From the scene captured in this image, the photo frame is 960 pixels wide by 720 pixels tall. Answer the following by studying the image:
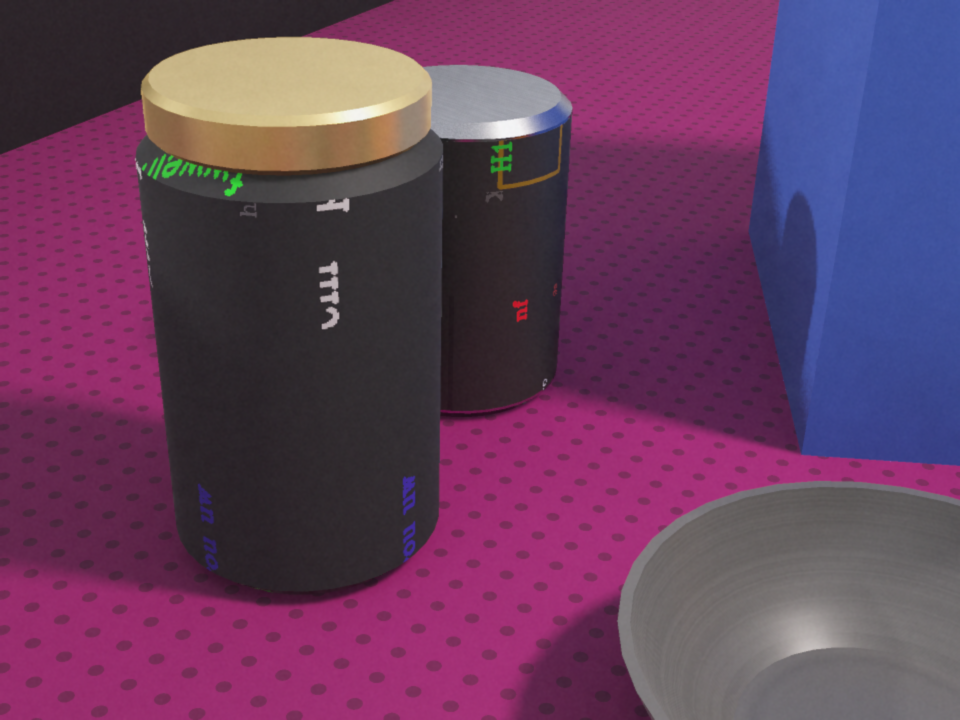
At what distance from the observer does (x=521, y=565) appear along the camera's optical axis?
1.274 ft

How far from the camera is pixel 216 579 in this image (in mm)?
379

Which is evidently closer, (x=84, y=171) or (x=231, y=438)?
(x=231, y=438)

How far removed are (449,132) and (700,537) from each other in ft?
0.50

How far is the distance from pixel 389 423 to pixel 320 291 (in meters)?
0.05

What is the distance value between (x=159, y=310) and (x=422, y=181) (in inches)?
3.14

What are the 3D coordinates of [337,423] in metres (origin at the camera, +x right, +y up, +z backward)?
(-0.038, -0.017, -0.342)

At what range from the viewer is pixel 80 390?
1.552ft

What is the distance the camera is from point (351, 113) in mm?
308

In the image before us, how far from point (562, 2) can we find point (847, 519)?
2.428 feet

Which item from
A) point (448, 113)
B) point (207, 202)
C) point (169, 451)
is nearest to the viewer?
point (207, 202)

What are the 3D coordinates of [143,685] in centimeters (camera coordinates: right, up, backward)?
(-8.9, -8.6, -34.0)

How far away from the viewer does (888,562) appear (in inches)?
14.18

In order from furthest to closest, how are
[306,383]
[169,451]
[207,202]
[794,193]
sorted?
1. [794,193]
2. [169,451]
3. [306,383]
4. [207,202]

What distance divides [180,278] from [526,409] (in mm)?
173

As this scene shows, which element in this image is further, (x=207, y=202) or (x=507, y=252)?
(x=507, y=252)

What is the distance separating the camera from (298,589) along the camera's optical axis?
1.199 feet

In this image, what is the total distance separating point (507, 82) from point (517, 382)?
106 millimetres

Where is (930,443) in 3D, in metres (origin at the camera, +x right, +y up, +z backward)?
(0.154, -0.029, -0.439)

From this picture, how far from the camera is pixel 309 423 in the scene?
339 millimetres

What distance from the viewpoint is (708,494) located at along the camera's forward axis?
424mm

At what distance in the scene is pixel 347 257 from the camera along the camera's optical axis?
12.60 inches
